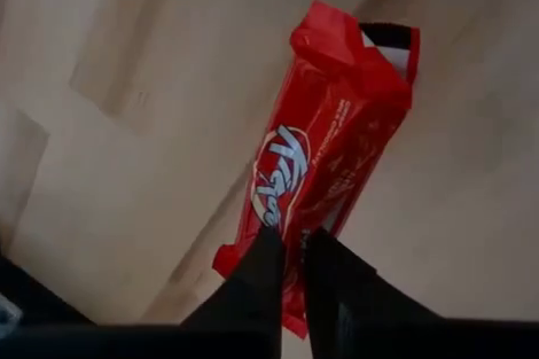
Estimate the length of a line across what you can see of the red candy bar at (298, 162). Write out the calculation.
True span: about 2.8 cm
Edges: (259, 149), (364, 185)
Span in pixels = sqrt((364 - 259)^2 + (185 - 149)^2) = 111 px
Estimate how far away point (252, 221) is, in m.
0.104
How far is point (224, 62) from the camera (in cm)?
14.8
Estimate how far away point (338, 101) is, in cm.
8.0
